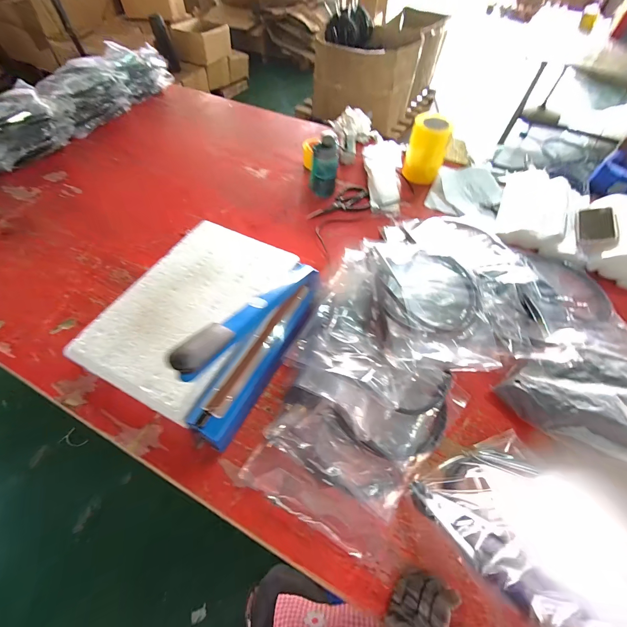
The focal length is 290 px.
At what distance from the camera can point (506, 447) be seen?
0.53 metres

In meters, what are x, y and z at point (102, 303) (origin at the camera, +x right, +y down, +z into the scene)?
(-0.479, -0.023, 0.651)

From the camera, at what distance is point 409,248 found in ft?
2.20

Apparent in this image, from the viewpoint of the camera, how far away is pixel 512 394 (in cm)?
54.9

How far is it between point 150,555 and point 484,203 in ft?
5.36

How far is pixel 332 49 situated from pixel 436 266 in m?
2.09

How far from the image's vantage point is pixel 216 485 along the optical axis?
18.75 inches

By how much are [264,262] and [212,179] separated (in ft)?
1.49

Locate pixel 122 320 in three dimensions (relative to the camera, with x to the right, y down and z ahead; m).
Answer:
(-0.376, 0.014, 0.566)

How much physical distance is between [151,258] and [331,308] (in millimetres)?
485

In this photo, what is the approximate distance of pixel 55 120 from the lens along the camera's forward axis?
2.906ft

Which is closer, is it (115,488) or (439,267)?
(439,267)

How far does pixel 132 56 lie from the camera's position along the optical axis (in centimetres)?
109.6

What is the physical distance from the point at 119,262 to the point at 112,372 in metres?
0.34

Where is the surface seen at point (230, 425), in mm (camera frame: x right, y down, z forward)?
(-141, 191, 489)

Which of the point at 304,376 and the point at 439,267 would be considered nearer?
the point at 304,376

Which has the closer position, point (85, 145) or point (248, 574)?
point (85, 145)

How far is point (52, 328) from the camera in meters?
0.61

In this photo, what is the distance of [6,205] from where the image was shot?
0.79m

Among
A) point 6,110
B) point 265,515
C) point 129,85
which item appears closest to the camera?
point 265,515

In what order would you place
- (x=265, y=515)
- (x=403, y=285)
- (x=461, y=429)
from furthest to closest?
(x=403, y=285) → (x=461, y=429) → (x=265, y=515)

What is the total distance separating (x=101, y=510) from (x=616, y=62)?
3.46 meters

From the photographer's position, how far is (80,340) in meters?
0.55
